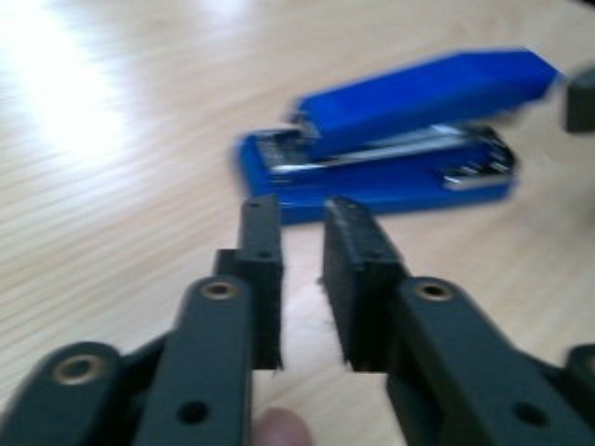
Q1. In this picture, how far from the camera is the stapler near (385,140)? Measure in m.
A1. 0.175 m

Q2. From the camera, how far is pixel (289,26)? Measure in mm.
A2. 290 mm

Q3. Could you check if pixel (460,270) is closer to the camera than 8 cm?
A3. no

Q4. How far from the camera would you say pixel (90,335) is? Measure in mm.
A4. 119 mm

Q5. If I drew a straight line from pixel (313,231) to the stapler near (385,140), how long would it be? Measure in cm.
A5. 5.0 cm

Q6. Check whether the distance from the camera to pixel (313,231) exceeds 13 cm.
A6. yes

